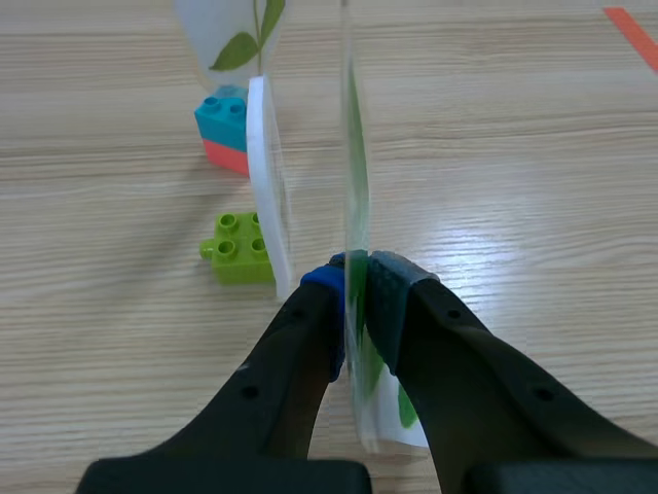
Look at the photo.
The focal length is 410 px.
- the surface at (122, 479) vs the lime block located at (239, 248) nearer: the surface at (122, 479)
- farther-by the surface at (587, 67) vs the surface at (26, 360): 0.126 metres
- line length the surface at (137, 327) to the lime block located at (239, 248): 0.063 metres
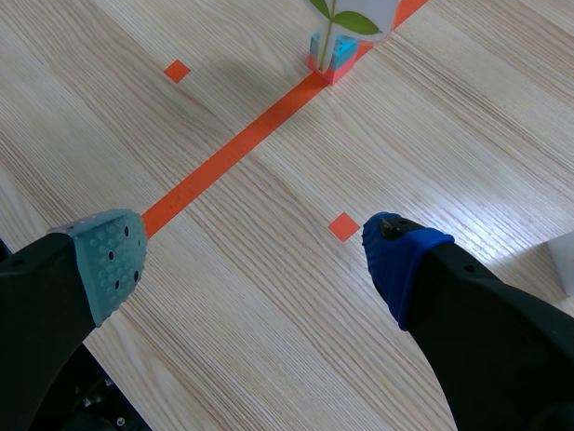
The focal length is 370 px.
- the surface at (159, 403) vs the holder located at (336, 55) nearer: the surface at (159, 403)
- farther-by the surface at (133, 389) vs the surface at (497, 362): 0.195 metres
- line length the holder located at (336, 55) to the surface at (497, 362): 0.294 metres
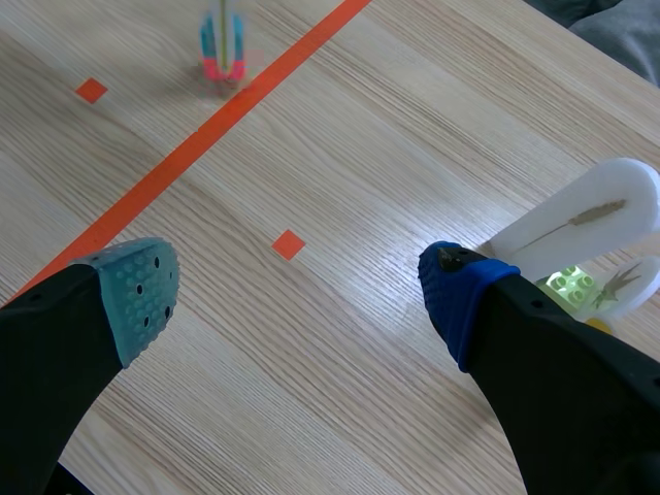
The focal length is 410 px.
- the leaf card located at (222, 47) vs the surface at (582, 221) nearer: the surface at (582, 221)
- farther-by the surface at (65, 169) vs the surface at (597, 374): 0.256 metres
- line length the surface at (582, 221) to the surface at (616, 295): 0.071 metres
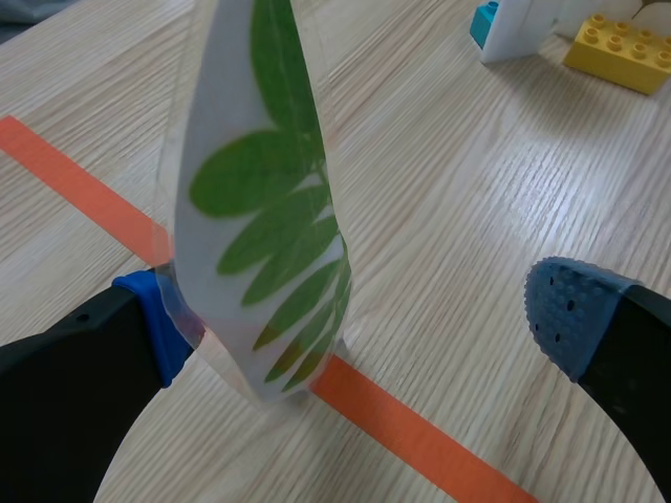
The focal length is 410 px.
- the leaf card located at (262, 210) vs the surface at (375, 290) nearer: the leaf card located at (262, 210)
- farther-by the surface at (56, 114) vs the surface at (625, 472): 0.081 metres
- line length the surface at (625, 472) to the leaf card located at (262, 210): 0.197 metres
